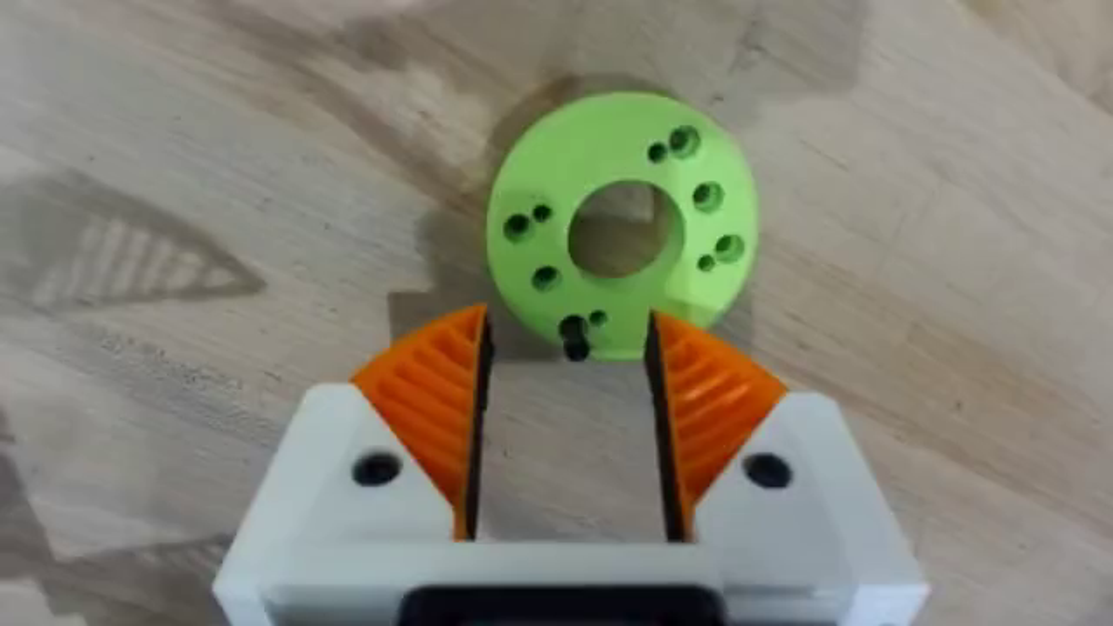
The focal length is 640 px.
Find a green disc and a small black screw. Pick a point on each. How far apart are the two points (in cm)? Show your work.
Green disc: pixel (621, 235), depth ≈ 22.1 cm
Small black screw: pixel (574, 339), depth ≈ 20.8 cm
Difference in the image plane ≈ 3.9 cm
Depth difference = 22.1 - 20.8 = 1.3 cm
Distance = √(difference in the image plane² + depth difference²) = √(3.9² + 1.3²) = 4.1 cm
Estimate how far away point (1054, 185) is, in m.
0.23
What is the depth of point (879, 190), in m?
0.23
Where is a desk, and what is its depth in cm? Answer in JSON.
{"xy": [174, 141], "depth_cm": 19.8}
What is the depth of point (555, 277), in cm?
20.9
